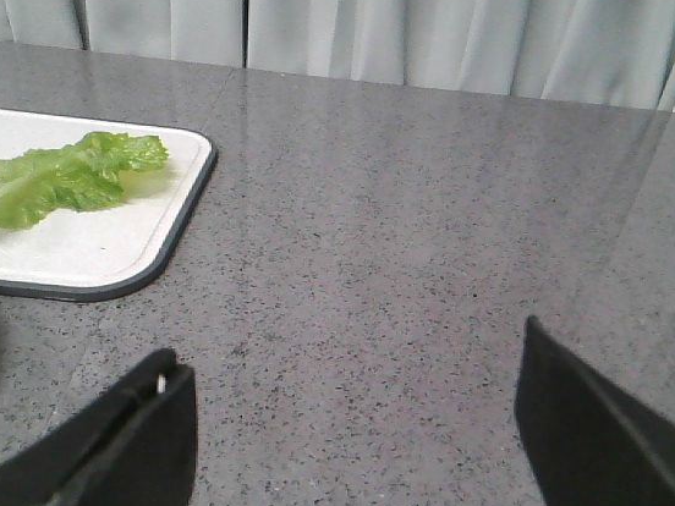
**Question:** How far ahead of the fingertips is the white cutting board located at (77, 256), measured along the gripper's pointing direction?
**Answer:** 26.9 cm

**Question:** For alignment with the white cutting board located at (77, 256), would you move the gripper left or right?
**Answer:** Left

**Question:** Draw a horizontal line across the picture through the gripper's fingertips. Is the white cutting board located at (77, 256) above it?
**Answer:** Yes

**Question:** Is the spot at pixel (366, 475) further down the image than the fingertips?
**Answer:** Yes

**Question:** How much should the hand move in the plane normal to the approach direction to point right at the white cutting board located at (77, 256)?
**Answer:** Left by 17.9 cm, then down by 9.0 cm

